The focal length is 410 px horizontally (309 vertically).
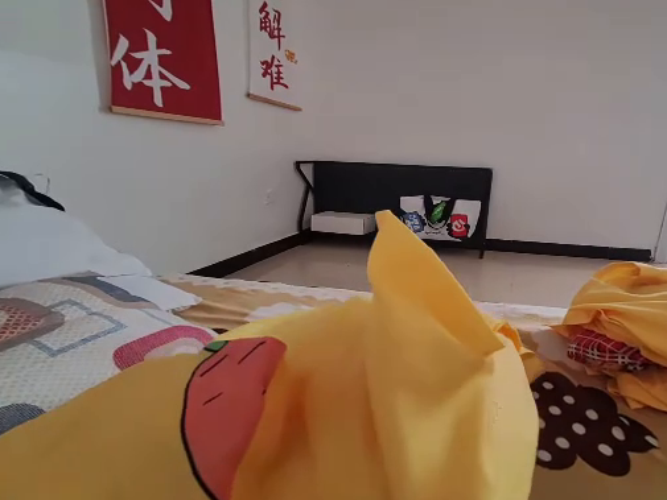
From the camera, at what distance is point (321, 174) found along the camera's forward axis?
2.672 m

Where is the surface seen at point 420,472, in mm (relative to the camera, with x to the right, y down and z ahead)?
(37, 120, 172)

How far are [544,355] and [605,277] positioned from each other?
22.3 centimetres

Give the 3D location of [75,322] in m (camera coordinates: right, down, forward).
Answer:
(-0.324, 0.123, 0.648)

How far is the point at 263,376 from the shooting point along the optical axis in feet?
0.699

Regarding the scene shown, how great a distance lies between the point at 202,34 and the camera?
167.6 centimetres

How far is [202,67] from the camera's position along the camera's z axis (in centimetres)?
173.0

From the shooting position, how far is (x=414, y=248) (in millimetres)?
227

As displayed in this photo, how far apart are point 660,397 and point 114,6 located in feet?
6.211

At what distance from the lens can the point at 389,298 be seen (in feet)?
0.711

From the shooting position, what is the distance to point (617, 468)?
1.384 ft

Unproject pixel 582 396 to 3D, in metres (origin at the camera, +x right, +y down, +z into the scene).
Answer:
(0.358, 0.286, 0.549)

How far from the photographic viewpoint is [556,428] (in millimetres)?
502

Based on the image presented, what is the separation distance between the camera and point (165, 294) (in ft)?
3.102
